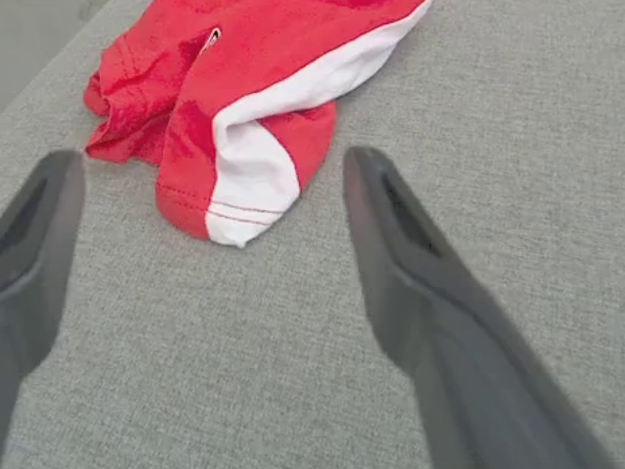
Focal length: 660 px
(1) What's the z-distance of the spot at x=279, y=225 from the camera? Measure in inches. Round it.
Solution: Looks like 11 inches.
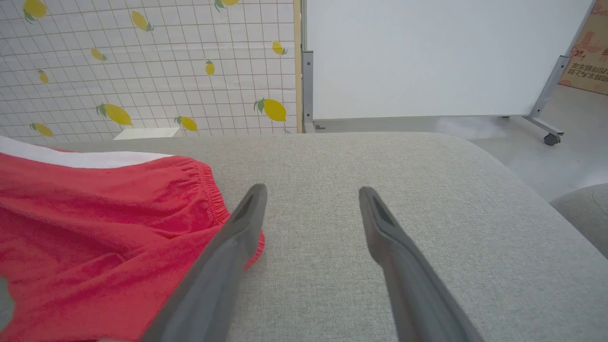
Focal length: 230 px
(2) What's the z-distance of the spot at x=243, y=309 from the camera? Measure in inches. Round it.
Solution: Looks like 7 inches.
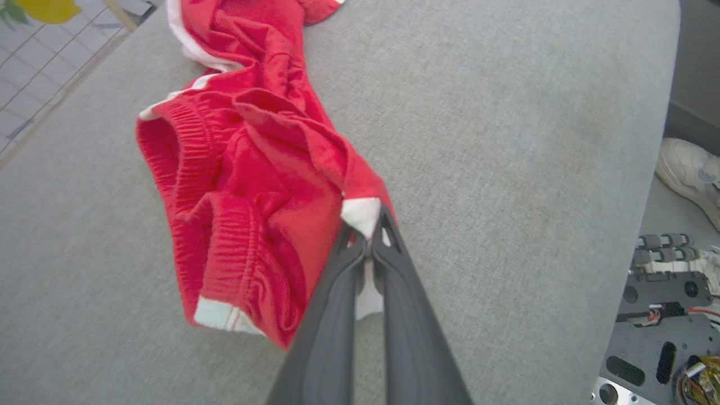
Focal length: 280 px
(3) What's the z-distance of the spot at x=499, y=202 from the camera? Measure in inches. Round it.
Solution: Looks like 8 inches.
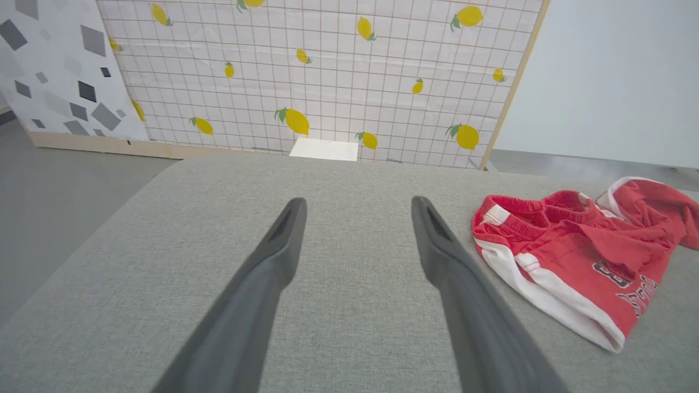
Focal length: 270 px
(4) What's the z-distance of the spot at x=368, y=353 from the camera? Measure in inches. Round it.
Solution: Looks like 8 inches.
